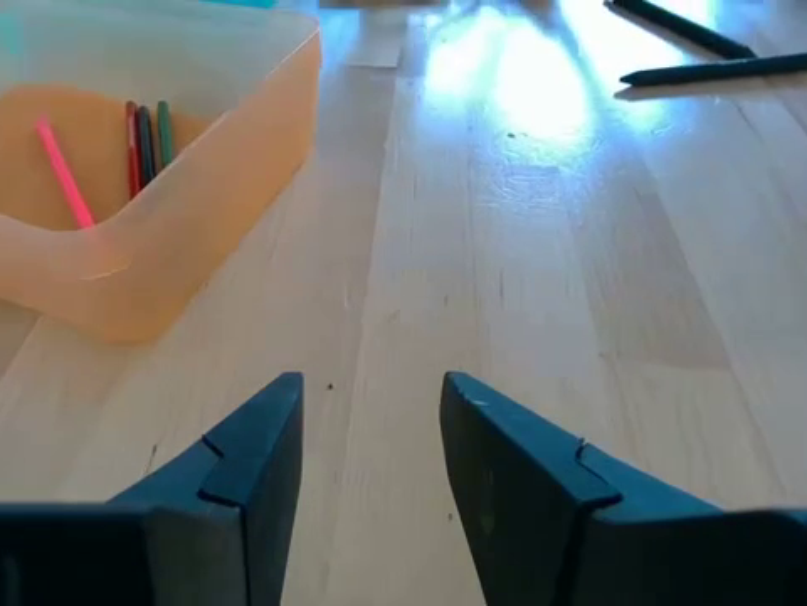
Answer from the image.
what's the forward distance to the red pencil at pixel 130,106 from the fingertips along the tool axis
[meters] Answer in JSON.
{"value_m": 0.278}
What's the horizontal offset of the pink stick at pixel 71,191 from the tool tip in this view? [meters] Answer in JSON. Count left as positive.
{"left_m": 0.148}
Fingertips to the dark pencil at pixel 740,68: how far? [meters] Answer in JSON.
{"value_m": 0.393}
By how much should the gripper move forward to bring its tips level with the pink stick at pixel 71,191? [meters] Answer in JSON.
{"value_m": 0.202}
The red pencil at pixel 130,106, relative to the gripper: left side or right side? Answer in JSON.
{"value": "left"}
